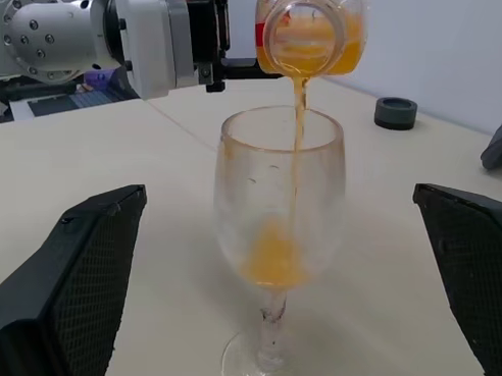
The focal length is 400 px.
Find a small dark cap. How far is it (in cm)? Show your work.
Position in the image: (394, 112)
Endpoints: (374, 110), (416, 116)
Size in the image = sqrt((416 - 374)^2 + (116 - 110)^2) = 42 px
Physical size ≈ 5.8 cm
Depth = focal length * physical size / size in the image = 400 * 5.8 / 42 = 55.2 cm
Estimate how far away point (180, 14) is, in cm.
20.2
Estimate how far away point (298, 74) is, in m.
0.197
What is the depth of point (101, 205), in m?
0.080
